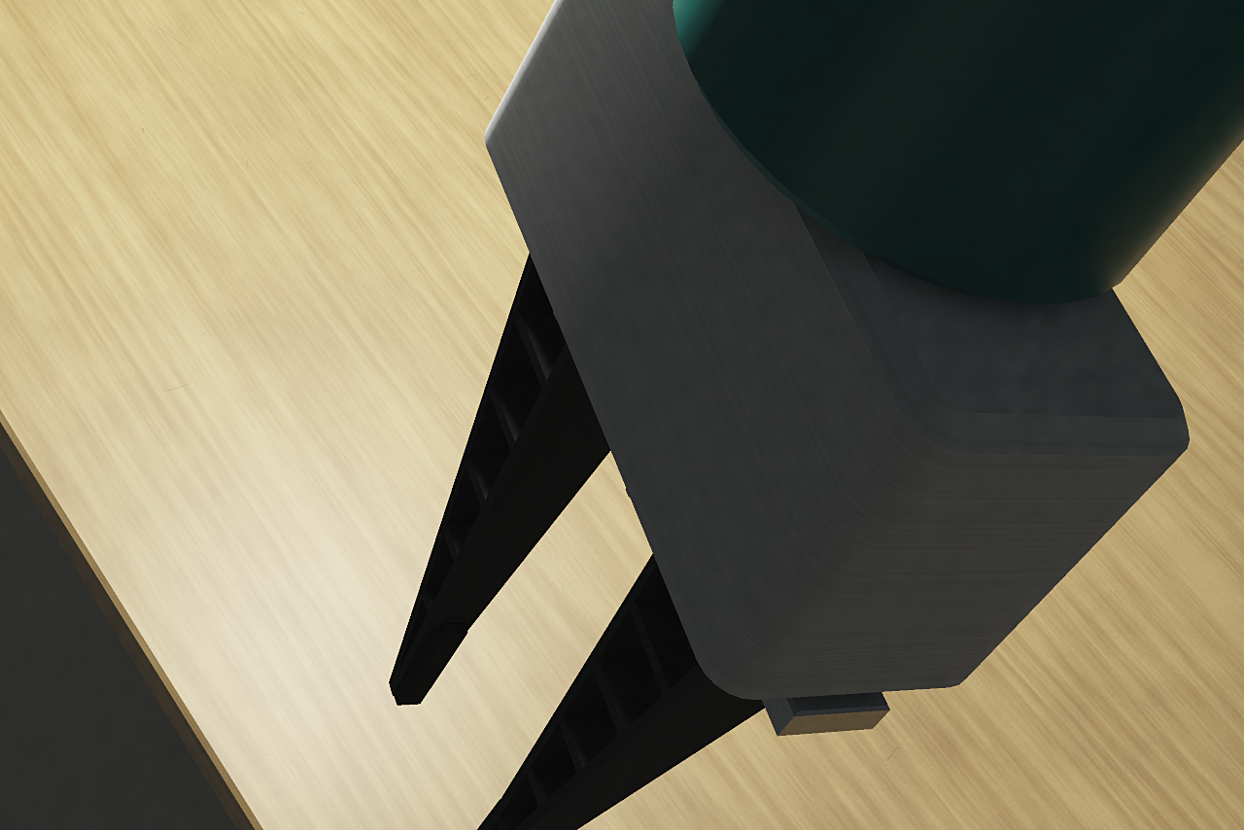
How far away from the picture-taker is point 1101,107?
23.8cm

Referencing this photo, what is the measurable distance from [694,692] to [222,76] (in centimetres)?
62.8

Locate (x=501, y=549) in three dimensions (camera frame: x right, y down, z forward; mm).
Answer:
(-21, 24, 377)

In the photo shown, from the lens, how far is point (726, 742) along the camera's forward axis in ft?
2.413

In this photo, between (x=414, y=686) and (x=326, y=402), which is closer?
(x=414, y=686)

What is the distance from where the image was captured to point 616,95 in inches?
11.89

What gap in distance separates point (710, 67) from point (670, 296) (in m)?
0.040

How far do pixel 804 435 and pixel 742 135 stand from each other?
3.8 cm

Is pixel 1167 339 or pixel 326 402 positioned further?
pixel 1167 339

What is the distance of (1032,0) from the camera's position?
0.230 meters

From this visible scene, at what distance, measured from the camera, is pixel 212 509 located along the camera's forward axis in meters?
0.764

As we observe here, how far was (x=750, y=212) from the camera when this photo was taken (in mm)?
274

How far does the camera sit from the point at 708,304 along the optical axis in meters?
0.281

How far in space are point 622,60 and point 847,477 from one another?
79 mm

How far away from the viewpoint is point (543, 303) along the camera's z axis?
1.162 feet

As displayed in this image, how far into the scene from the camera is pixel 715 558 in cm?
27.9

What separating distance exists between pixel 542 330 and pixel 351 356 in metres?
0.467

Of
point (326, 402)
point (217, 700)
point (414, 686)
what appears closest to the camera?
point (414, 686)

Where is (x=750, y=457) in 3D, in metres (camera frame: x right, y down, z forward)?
(0.017, 0.005, 0.273)

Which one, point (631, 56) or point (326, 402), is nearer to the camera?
point (631, 56)

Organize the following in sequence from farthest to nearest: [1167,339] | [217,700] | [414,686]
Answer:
1. [1167,339]
2. [217,700]
3. [414,686]

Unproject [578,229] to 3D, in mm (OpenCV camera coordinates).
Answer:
(-6, -27, 310)

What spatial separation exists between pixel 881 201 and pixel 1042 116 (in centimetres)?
2.2
